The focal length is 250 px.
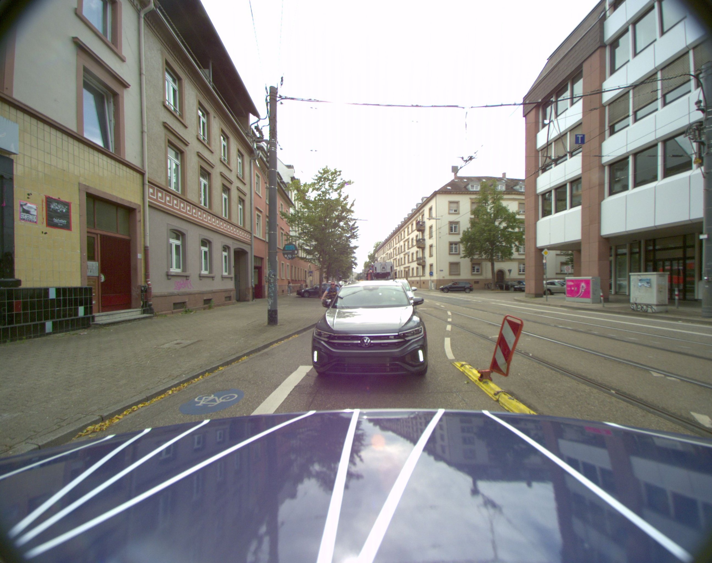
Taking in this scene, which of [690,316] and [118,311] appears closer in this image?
[118,311]

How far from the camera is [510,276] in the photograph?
39132mm

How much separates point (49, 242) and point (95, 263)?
113 inches

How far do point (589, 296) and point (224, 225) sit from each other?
70.1ft

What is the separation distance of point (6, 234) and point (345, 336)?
7539 millimetres

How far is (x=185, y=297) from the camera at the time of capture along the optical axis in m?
10.9

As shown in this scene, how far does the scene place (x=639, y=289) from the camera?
1076 centimetres

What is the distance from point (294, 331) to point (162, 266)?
607cm

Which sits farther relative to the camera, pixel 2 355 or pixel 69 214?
pixel 69 214

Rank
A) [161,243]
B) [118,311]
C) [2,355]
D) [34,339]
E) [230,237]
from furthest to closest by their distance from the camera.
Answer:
[230,237] → [161,243] → [118,311] → [34,339] → [2,355]

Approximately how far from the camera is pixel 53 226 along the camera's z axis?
6051 millimetres

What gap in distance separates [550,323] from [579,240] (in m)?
10.3

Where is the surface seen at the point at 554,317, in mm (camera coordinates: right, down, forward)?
(8464, 1436, 10731)

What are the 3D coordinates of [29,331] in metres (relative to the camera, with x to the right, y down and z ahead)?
(-7.19, 1.02, 5.48)

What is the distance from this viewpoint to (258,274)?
70.9ft

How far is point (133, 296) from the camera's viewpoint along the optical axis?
8370 mm

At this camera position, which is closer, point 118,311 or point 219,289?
point 118,311

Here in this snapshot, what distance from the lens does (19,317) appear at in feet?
17.6

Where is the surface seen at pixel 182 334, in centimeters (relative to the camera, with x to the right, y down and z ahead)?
(-513, 146, 733)

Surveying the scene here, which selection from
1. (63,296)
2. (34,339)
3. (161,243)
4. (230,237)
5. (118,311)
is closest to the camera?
(34,339)

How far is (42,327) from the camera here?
5.75 metres

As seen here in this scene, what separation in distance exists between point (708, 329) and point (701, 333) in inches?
55.8

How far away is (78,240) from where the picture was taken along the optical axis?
662cm
